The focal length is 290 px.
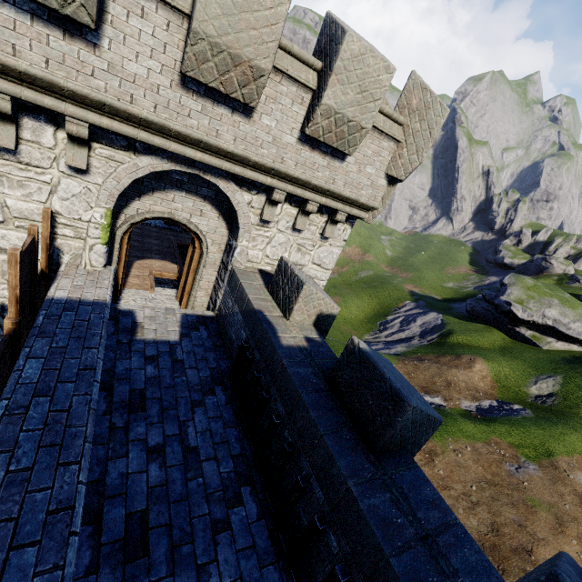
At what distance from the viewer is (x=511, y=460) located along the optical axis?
20.7 meters

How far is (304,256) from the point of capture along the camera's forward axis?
28.8ft

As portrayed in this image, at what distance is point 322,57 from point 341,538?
26.4 feet

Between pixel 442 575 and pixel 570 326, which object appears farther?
pixel 570 326

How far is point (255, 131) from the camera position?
6.00 meters

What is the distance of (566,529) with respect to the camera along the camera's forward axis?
16.8 meters

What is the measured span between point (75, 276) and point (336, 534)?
21.1ft

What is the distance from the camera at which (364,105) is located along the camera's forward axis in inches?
239

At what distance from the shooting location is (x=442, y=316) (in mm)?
43188

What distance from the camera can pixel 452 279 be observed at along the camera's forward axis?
6391cm

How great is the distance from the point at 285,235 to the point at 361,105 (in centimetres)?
347

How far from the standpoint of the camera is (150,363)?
6109 mm

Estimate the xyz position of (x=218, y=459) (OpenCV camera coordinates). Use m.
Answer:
(-1.21, 2.82, 4.87)

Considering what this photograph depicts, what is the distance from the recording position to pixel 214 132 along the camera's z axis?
225 inches

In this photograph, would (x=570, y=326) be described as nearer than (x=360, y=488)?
No

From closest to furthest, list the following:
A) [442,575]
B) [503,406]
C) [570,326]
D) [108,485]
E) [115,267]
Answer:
[442,575] < [108,485] < [115,267] < [503,406] < [570,326]

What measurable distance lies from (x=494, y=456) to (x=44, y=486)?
26.6 m

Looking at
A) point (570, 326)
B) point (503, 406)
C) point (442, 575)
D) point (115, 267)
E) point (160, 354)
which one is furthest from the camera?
point (570, 326)

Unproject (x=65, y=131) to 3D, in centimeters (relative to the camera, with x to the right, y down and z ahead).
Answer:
(-383, -272, 496)

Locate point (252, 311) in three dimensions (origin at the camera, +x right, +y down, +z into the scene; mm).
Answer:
(-843, 446, 6344)

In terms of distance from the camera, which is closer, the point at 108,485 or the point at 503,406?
the point at 108,485

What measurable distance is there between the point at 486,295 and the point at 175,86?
1862 inches

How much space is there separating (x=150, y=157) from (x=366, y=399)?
600 cm
